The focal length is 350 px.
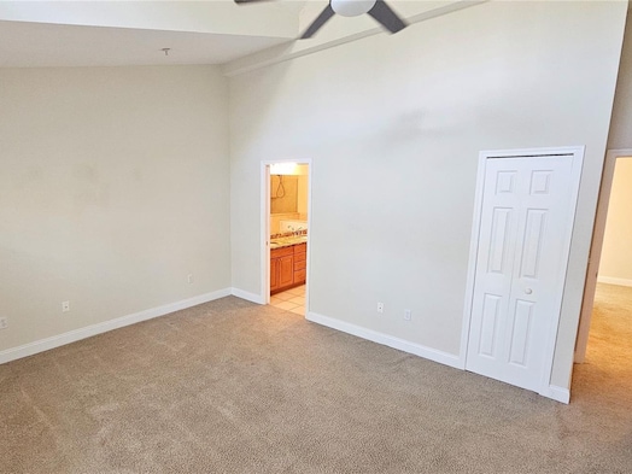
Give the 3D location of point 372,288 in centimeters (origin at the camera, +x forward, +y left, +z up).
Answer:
(400, -62, -59)

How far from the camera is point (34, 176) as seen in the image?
10.7 feet

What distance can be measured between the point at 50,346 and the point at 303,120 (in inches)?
151

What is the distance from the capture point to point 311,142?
4227 millimetres

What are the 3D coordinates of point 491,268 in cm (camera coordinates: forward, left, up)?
(329, -158, -29)

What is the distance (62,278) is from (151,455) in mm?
2371

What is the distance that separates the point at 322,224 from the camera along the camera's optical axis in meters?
4.28

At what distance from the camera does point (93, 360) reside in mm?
3364

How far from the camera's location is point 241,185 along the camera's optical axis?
16.7 ft

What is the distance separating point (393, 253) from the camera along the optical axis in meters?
3.78

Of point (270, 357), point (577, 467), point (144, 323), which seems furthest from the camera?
point (144, 323)

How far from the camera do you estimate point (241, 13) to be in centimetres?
339

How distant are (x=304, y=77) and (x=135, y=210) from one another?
8.62ft

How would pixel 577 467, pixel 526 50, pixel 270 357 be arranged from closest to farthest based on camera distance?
pixel 577 467 → pixel 526 50 → pixel 270 357

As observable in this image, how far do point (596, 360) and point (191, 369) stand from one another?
415 cm

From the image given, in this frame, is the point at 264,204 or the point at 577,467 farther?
the point at 264,204

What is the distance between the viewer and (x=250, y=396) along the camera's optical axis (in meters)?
2.91

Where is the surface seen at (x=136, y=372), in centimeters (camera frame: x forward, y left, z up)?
(319, 172, -129)

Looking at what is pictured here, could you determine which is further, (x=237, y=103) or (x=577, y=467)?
(x=237, y=103)

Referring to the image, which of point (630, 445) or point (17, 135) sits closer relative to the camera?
point (630, 445)

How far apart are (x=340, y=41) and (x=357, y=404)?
3.59m

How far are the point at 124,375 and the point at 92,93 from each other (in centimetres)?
297

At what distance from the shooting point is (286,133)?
445 centimetres
